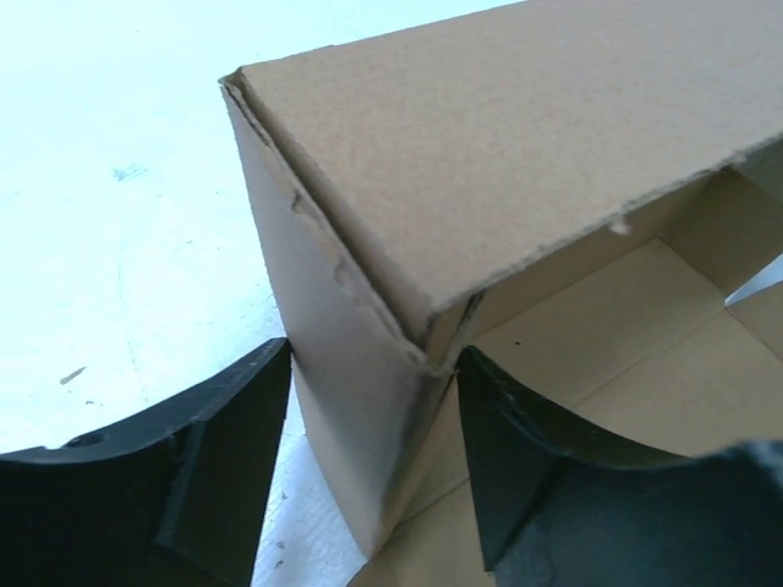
fingertips—the box near (433,168) distance?

0.081 meters

